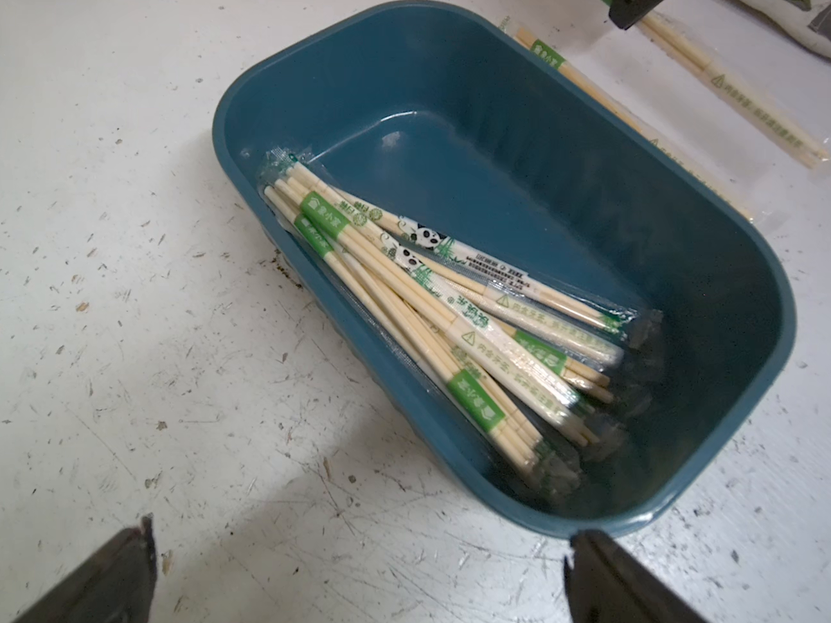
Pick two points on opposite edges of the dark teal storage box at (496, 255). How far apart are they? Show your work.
Real size ≈ 26.4 cm
Edge pixels: (273, 56), (716, 452)
Size in the image = √((716 − 273)² + (452 − 56)²) = 594 px
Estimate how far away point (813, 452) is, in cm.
20.6
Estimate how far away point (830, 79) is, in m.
0.324
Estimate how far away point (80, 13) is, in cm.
34.3
